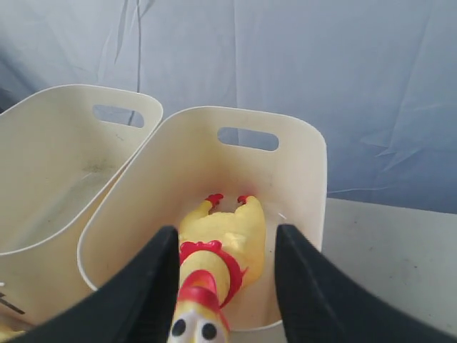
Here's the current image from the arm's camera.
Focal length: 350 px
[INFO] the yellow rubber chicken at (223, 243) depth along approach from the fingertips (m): 0.136
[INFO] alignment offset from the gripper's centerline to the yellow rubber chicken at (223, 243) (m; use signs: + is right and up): [-0.001, -0.090]
